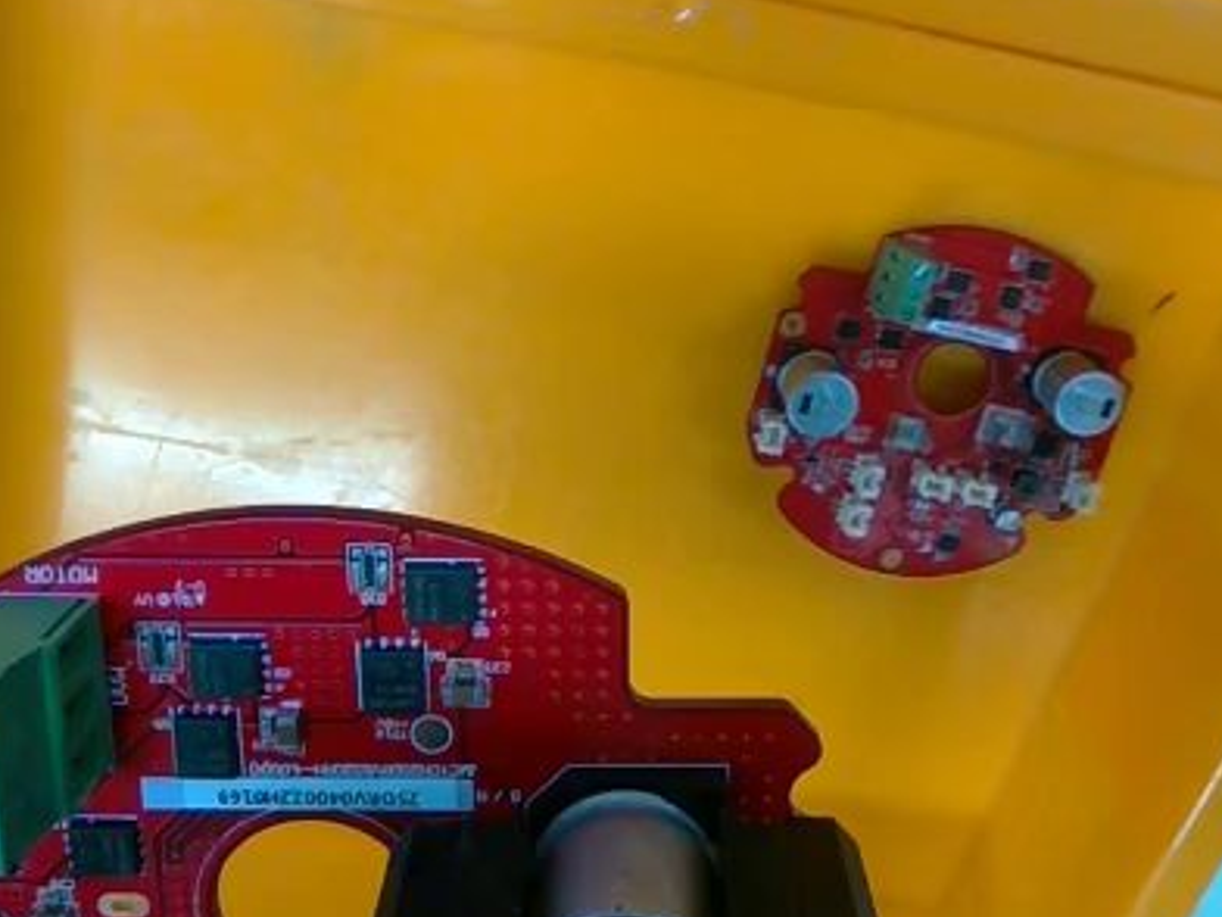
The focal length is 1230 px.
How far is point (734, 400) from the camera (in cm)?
30.5
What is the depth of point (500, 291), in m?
0.292
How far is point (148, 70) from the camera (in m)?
0.268
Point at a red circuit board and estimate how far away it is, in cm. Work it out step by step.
Pixel: (939, 438)
Edges: (768, 355), (1108, 447)
Span in pixels = √((1108 - 768)² + (447 - 355)²) = 352 px
Actual span ≈ 8.9 cm
Depth = focal length · actual span / span in pixels = 1230 · 8.9 / 352 = 31.1 cm
